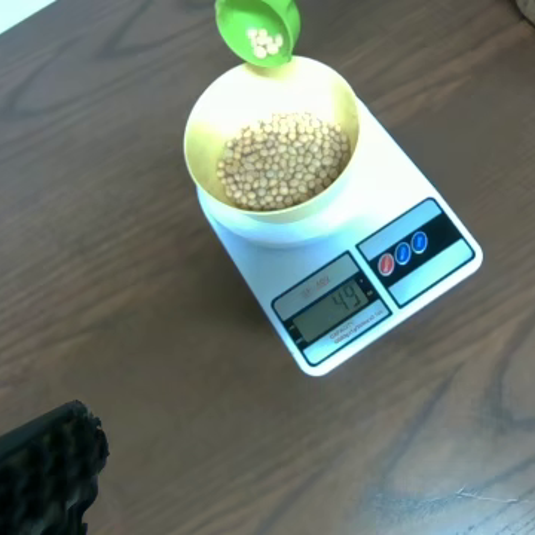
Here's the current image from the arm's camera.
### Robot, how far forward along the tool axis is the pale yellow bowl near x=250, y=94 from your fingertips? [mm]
295 millimeters forward.

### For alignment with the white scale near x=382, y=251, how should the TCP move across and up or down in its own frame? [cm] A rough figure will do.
It's 4 centimeters to the right and 7 centimeters down.

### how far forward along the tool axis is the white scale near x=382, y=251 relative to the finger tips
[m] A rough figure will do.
Roughly 0.24 meters ahead of the tips.

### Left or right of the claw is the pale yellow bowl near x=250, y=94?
Left, no doubt.

